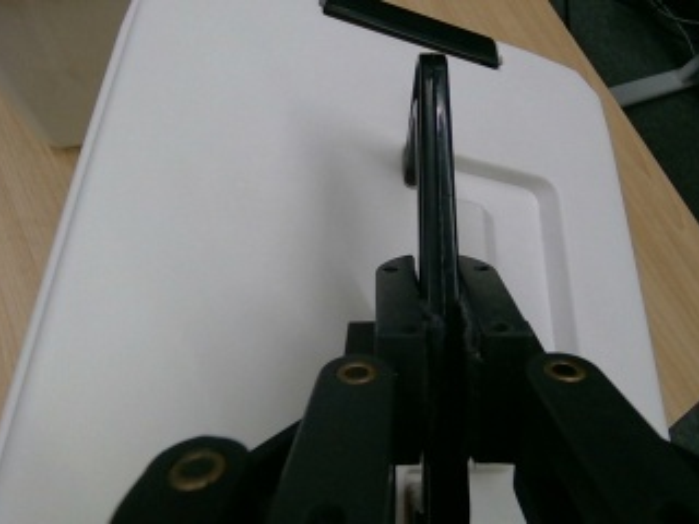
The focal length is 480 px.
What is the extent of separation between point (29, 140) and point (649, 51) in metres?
1.72

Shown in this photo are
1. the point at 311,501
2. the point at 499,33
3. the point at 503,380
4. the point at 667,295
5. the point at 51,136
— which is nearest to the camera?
the point at 311,501

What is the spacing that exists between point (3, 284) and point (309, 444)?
0.850 ft

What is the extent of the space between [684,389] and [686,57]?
5.306 ft

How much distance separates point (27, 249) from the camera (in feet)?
0.86

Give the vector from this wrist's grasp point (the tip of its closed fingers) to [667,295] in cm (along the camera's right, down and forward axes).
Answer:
(22.5, 2.0, 23.2)

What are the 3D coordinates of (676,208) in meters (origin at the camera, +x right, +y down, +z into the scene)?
(0.275, -0.045, 0.374)

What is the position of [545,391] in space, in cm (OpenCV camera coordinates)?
(2.7, 1.8, 6.4)

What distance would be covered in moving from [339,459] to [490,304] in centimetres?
4.1

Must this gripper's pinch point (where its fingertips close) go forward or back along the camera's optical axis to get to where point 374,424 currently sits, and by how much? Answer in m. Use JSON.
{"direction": "back", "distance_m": 0.051}

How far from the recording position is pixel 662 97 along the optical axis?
1360mm

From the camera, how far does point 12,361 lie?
244mm

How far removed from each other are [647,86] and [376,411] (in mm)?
1631

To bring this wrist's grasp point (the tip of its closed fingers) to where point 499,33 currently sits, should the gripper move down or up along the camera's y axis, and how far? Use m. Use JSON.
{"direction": "up", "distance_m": 0.200}

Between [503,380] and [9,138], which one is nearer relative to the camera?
[503,380]

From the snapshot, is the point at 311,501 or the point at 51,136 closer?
the point at 311,501

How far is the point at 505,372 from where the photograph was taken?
0.240 ft

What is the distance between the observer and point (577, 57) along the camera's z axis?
1.332ft

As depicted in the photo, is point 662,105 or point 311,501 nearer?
point 311,501

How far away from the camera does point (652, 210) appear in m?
0.37

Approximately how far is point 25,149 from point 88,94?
65mm

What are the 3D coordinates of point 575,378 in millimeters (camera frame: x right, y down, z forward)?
(33, 17, 66)

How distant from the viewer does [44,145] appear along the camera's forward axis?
28.2cm

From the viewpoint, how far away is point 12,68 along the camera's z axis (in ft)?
0.70

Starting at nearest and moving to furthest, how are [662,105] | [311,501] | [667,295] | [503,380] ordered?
[311,501], [503,380], [667,295], [662,105]

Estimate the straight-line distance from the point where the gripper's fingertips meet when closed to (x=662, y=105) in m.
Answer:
1.62

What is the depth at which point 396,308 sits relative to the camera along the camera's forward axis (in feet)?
0.28
